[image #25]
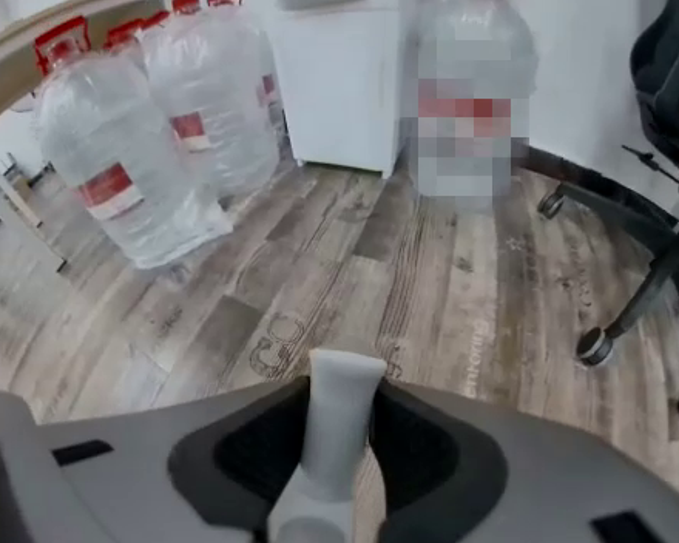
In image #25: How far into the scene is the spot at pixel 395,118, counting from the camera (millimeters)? 464 millimetres
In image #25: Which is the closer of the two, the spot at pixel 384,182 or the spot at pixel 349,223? The spot at pixel 349,223
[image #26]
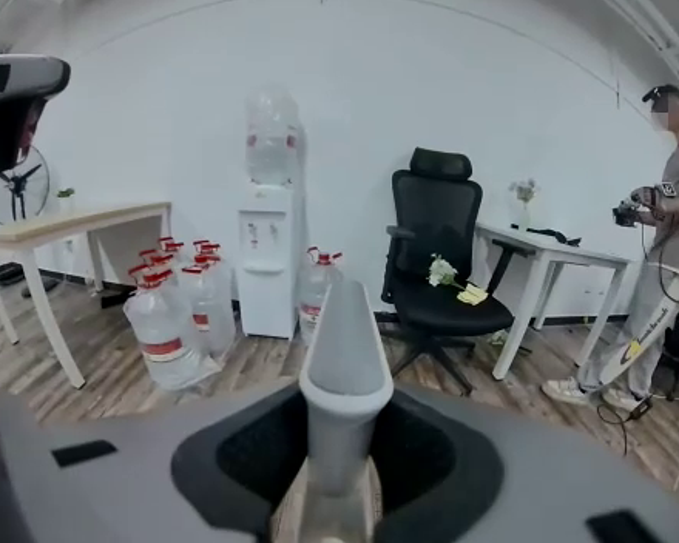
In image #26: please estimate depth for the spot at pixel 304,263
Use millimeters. 1306 millimetres
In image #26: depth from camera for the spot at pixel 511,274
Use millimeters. 1413 millimetres
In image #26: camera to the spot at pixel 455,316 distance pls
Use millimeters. 816 millimetres
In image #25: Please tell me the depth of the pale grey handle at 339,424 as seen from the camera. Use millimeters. 89 millimetres
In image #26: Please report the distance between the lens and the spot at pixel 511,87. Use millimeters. 1015 millimetres
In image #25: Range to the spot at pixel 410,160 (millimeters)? 596 millimetres
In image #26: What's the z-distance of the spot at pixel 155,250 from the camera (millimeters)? 1088 millimetres
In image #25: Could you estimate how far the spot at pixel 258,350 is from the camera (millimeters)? 355 millimetres
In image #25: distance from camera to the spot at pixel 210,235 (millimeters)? 503 millimetres
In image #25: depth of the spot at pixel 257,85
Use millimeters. 455 millimetres
